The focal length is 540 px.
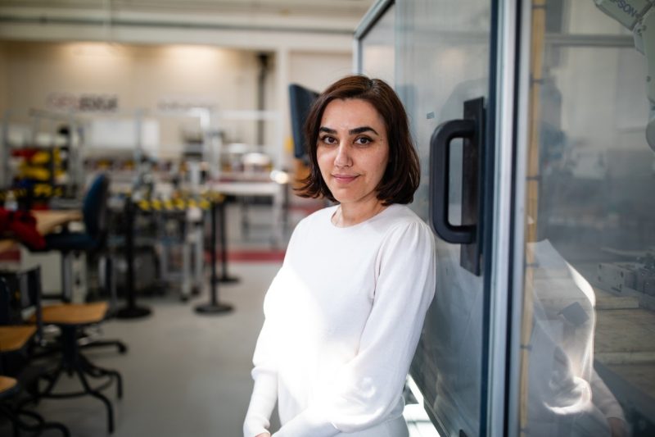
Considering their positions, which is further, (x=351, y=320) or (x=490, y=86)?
(x=351, y=320)

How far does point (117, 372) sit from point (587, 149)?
2703 millimetres

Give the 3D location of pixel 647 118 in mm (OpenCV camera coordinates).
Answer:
(484, -151, 812)

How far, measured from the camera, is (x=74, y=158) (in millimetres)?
6598

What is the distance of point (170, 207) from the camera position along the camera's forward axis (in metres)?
4.61

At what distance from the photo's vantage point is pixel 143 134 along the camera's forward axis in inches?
302

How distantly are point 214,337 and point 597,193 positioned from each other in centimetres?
337

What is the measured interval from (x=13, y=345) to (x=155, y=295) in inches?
118

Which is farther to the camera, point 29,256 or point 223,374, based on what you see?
point 29,256

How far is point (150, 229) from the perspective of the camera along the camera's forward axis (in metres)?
5.51

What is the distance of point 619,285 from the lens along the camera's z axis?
88 centimetres

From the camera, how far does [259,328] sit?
4121 mm

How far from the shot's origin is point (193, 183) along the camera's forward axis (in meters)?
5.19

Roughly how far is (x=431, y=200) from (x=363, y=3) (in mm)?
9095

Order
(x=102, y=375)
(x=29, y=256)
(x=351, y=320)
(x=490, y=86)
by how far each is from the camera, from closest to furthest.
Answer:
1. (x=490, y=86)
2. (x=351, y=320)
3. (x=102, y=375)
4. (x=29, y=256)

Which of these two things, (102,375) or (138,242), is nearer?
(102,375)

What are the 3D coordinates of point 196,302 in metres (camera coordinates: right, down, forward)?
(-1.17, 0.75, 4.80)

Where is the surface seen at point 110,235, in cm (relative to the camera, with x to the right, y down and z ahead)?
(-229, 18, 566)

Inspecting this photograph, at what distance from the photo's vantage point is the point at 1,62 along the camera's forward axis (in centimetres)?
1148

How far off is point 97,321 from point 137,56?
10.7 meters

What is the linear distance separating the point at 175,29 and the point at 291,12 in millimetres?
2185

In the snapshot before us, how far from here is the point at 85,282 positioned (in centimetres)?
466

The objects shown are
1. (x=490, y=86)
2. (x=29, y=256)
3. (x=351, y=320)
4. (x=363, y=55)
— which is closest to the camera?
(x=490, y=86)
